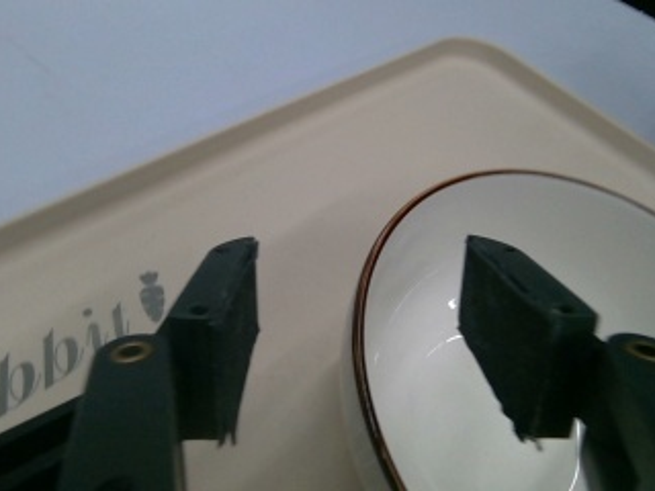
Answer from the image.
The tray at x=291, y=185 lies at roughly 7.7 in from the camera.
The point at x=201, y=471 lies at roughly 5.0 in from the camera.
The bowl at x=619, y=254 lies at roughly 5.3 in from the camera.
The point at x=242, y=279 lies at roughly 3.4 in from the camera.
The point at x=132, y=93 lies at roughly 8.4 in from the camera.
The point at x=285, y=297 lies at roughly 6.5 in from the camera.
